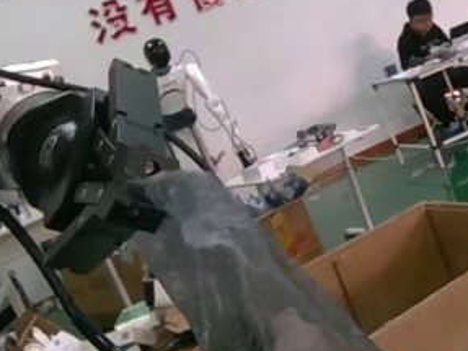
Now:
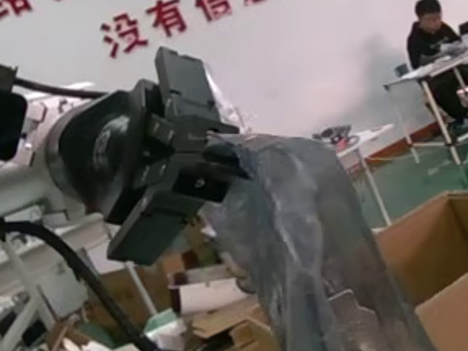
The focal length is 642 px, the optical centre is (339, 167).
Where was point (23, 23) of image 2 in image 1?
[10, 3]
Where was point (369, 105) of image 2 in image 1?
[356, 103]
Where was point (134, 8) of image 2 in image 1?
out of view
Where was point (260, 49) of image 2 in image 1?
[249, 42]
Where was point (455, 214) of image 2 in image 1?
[432, 226]
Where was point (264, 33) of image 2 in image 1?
[255, 26]
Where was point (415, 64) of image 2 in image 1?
[404, 65]
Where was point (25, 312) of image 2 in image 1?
out of view
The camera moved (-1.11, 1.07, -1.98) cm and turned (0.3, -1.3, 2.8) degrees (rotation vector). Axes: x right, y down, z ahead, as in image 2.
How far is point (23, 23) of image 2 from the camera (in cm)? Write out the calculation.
Match in image 1: (10, 3)
Lens distortion: small
Corrected for the turn = (10, 3) rotated by (-0.3, 1.3, -2.8) degrees = (21, 24)
Shift in x = 21 - 23 = -2 px, too small to triangulate
Depth: about 442.5 cm
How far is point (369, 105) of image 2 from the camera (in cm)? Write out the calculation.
Match in image 1: (356, 103)
Lens distortion: small
Corrected for the turn = (356, 103) rotated by (-0.3, 1.3, -2.8) degrees = (368, 105)
Shift in x = 368 - 369 = -1 px, too small to triangulate
Depth: about 524.2 cm
